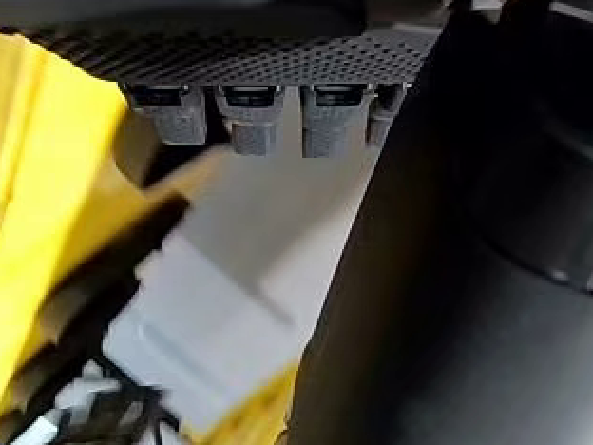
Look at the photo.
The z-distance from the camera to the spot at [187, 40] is 81 mm.
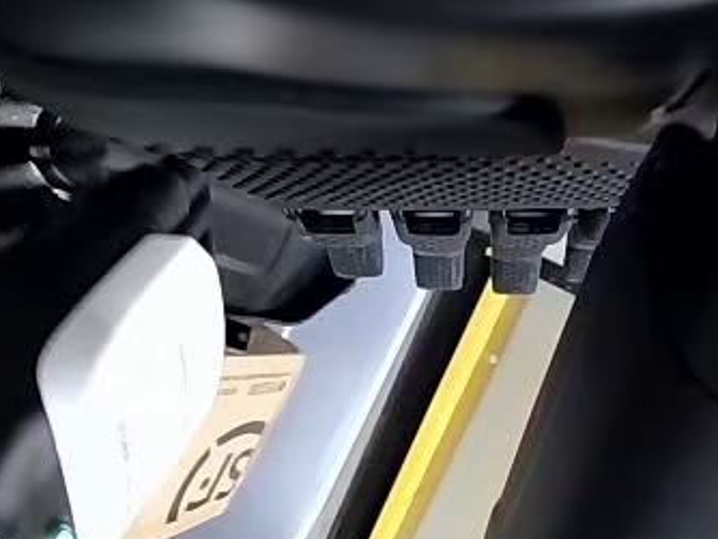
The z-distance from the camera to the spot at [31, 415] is 182 mm.
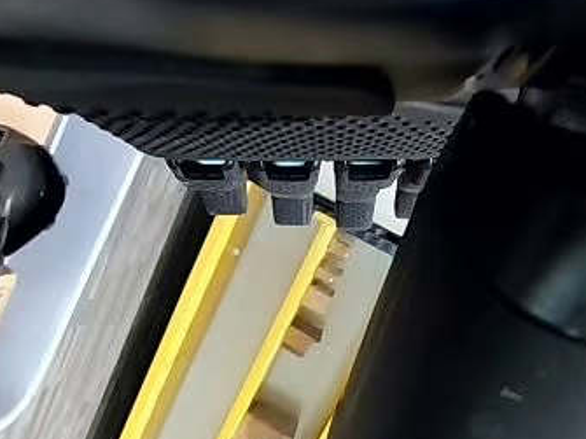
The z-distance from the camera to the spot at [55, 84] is 62 mm.
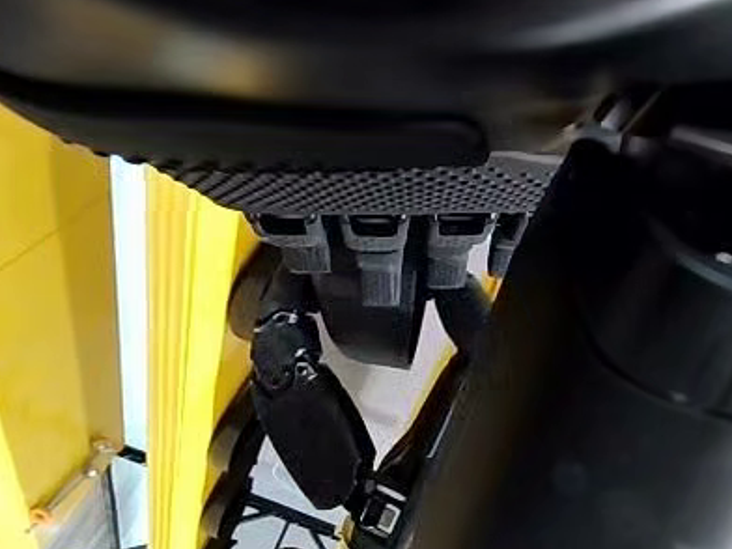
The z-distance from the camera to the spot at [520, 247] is 65 mm.
